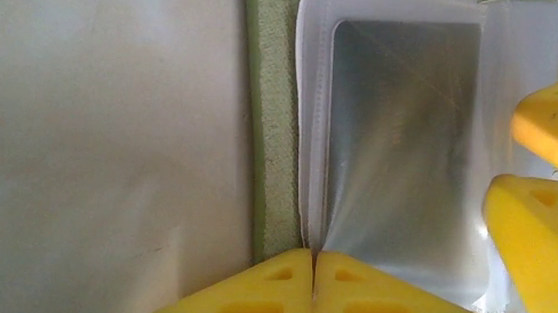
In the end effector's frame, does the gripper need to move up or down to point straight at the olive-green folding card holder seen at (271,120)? up
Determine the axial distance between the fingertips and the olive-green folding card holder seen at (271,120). 0.3 in
